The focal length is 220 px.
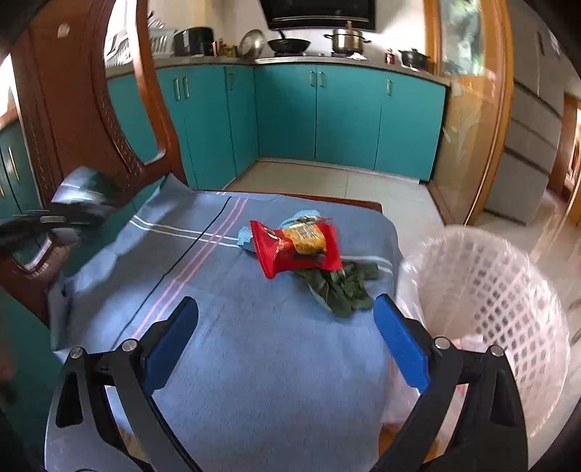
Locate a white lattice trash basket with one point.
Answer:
[490, 291]

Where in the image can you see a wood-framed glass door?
(468, 109)

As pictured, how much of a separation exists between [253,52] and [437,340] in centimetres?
183.4

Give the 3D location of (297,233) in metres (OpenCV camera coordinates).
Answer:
(0.010, -0.002, 0.232)

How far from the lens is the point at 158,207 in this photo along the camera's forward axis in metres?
0.376

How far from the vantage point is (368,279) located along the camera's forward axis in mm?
229

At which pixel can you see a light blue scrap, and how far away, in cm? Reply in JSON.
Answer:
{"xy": [243, 234], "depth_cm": 29.5}

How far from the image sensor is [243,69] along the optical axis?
3.483ft

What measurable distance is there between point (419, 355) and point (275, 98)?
155.4cm

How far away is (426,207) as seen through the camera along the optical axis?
115.8 centimetres

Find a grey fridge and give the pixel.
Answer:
(534, 127)

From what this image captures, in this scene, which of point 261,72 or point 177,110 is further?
point 261,72

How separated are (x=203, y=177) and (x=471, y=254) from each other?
1.091 m

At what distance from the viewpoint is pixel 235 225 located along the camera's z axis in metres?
0.326

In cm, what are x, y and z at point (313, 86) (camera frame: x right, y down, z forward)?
(16.4, -93.6, 116.8)

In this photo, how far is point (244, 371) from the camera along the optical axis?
0.164 meters

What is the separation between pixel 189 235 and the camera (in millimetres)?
317

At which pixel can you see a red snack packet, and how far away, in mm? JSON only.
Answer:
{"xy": [296, 249], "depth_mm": 219}

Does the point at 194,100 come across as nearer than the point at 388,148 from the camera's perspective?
Yes

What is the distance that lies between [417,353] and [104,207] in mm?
388

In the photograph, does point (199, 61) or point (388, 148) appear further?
point (388, 148)

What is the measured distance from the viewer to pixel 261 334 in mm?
193
